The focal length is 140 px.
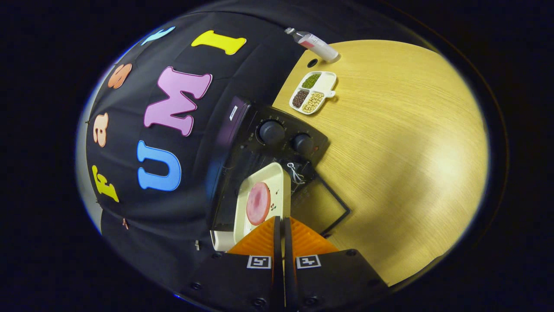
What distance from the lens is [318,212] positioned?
0.895 feet

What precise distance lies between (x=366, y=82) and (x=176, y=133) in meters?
0.787

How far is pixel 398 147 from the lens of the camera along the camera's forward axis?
0.171m

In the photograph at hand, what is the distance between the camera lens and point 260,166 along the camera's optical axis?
0.242 m

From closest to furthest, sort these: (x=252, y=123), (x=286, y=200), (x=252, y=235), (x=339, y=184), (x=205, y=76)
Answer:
1. (x=252, y=235)
2. (x=286, y=200)
3. (x=252, y=123)
4. (x=339, y=184)
5. (x=205, y=76)

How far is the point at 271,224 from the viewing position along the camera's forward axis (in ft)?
0.408

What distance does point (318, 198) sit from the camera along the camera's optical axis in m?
0.282

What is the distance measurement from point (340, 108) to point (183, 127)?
2.221 ft

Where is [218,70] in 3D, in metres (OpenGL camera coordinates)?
(-0.301, 0.503, -0.495)

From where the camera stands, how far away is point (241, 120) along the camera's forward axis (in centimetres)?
18.3

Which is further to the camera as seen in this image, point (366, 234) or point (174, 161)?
point (174, 161)

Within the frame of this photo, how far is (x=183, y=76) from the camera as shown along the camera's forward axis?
43.0 cm

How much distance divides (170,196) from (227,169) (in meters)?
0.785

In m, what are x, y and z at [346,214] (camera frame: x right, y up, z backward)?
(0.118, -0.108, -0.218)

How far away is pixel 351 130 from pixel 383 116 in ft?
0.260

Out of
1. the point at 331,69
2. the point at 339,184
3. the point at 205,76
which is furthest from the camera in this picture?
the point at 205,76

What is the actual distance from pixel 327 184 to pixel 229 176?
0.594ft

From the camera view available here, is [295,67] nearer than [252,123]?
No

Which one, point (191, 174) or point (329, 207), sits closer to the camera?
point (329, 207)

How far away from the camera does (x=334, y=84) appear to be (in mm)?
309

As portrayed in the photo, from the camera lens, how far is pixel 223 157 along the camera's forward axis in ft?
0.708

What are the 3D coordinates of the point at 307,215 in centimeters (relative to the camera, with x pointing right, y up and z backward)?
(6.1, -13.7, -29.4)

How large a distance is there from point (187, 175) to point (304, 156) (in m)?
0.702
